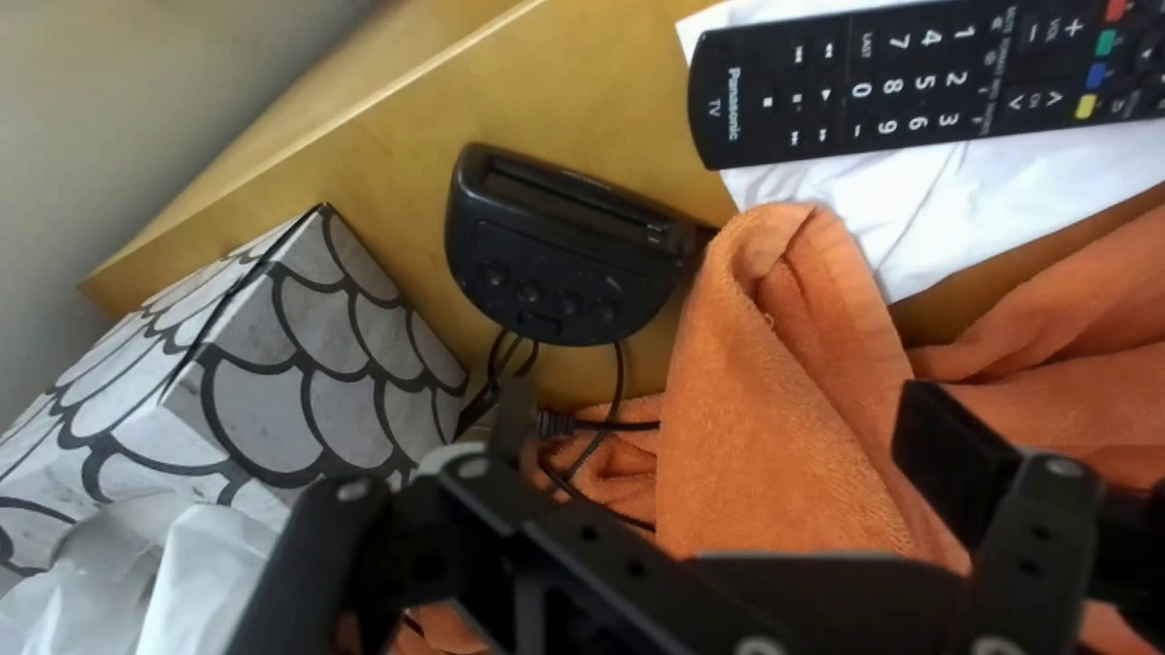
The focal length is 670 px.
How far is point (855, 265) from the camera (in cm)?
27.7
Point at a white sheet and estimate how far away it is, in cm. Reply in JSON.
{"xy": [928, 200], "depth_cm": 26.1}
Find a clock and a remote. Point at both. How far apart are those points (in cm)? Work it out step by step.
Clock: at (568, 240), depth ~ 24.9 cm
Remote: at (928, 82), depth ~ 23.2 cm
Difference in the image plane ~ 13.6 cm
Depth difference = 24.9 - 23.2 = 1.7 cm
Total distance = sqrt(difference in the image plane**2 + depth difference**2) = sqrt(13.6**2 + 1.7**2) = 13.7 cm
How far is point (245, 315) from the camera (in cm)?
22.6
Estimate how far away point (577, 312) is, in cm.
26.6
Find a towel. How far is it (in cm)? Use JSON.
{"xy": [774, 437], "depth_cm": 26.6}
